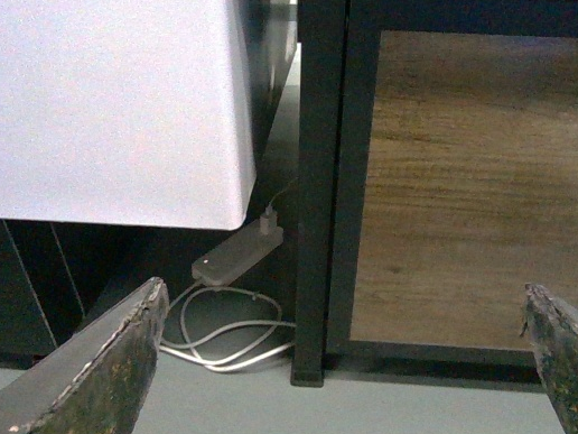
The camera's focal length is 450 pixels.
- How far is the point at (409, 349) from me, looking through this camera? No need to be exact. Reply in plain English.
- Relative to the camera, the point at (409, 349) sits at a depth of 0.63 m.
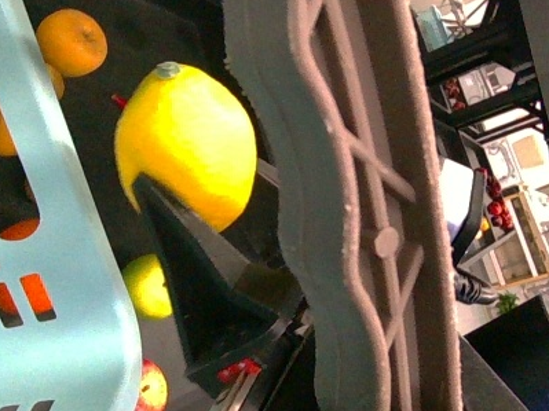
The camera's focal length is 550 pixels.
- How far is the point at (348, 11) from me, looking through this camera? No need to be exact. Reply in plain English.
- Relative to the camera, the point at (348, 11) sits at a depth of 0.07 m.
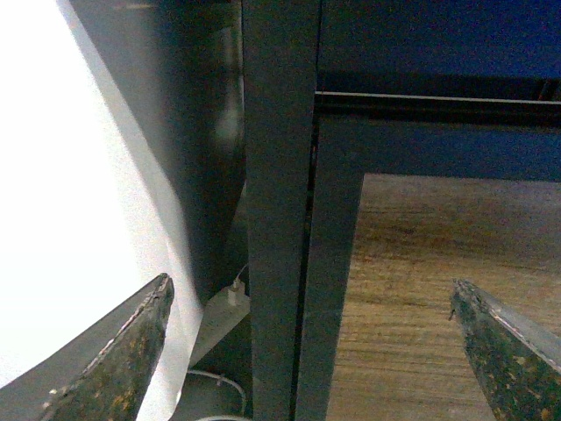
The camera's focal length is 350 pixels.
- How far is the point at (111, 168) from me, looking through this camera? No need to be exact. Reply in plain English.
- Relative to the camera, the point at (111, 168) sits at a depth of 0.22 m.
